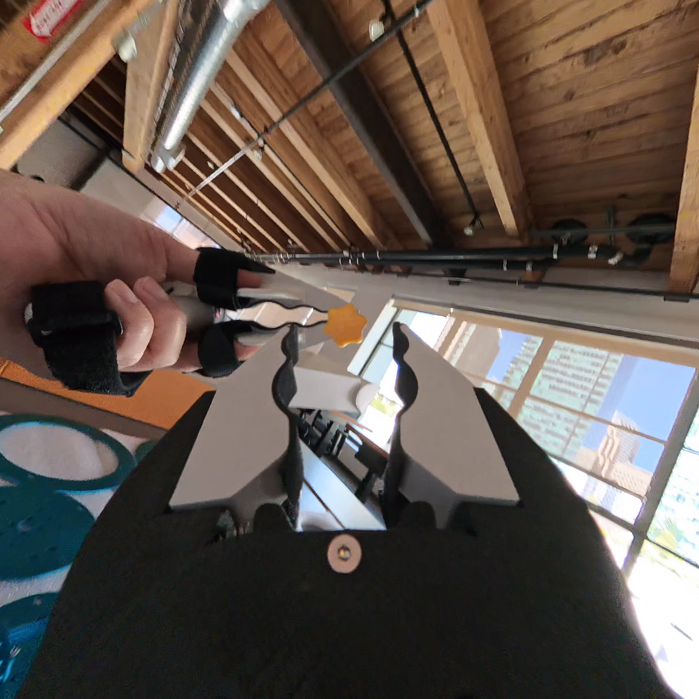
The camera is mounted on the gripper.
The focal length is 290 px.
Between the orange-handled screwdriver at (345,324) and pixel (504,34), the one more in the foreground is the orange-handled screwdriver at (345,324).
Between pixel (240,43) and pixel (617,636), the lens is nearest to pixel (617,636).
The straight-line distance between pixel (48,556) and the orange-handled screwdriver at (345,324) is 0.8 ft.
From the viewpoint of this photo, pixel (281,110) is 10.7 ft away.
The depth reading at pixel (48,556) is 0.6 ft.
